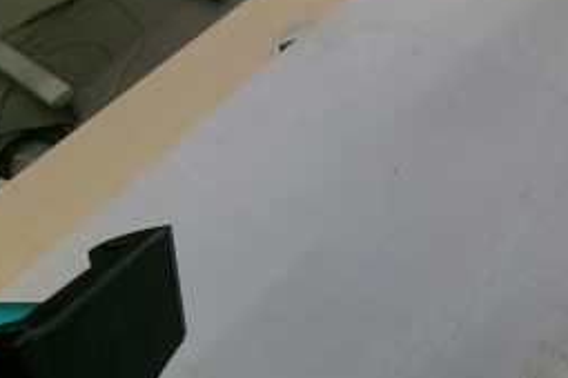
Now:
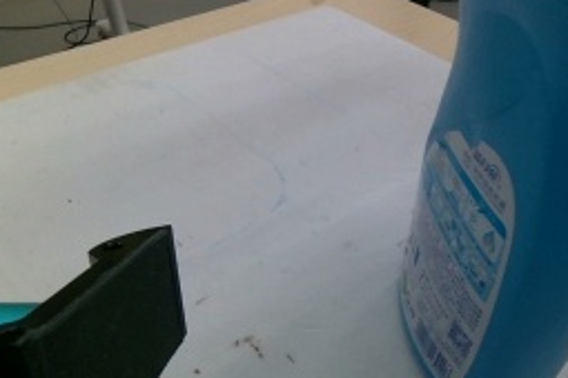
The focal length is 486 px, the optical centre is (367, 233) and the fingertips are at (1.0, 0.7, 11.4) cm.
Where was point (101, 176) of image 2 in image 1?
[406, 140]
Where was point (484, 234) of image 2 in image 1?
out of view
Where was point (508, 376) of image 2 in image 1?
out of view
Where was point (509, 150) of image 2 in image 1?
out of view
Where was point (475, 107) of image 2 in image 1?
out of view
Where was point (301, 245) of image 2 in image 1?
out of view
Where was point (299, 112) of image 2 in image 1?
[551, 27]
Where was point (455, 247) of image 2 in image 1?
out of view
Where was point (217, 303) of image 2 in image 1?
out of view
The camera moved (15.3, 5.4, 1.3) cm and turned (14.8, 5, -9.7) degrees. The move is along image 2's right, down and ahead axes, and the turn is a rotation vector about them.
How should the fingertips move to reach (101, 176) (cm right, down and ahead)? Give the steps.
In image 1: (406, 140)
Lens distortion: small
Without the rotation = (406, 140) rotated by (-14.8, -5, 9.7) degrees = (368, 270)
Parallax in x = 368 - 101 = 267 px
Pixels from centre = 368 - 367 = 1 px
Depth = (focal length * move right - pixels from centre * move ahead) / parallax = (486 * 15.3 - 1 * 1.3) / 267 = (7435.8 - 1.3) / 267 = 7434.5 / 267 = 27.8 cm
Right of the camera = (x - centre x) * depth / focal length = (101 - 367) * 27.8 / 486 = -15.2 cm
Down from the camera = (y - centre y) * depth / focal length = (176 - 233) * 27.8 / 486 = -3.3 cm
Offset = (right, down, depth) - fingertips = (-15.2, -3.3, 27.8) - (1.0, 0.7, 11.4) = (-16.2, -4.0, 16.4) cm
Would the fingertips close on that exact spot? no
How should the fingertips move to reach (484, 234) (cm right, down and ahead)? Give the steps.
In image 1: out of view, so can't triangulate
Estimated depth ~ 14.0 cm
Right of the camera = (x - centre x) * depth / focal length = (484 - 367) * 14.0 / 486 = 3.4 cm
Down from the camera = (y - centre y) * depth / focal length = (234 - 233) * 14.0 / 486 = 0.0 cm
Offset = (right, down, depth) - fingertips = (3.4, 0.0, 14.0) - (1.0, 0.7, 11.4) = (2.4, -0.7, 2.6) cm
Would the fingertips close on that exact spot? no
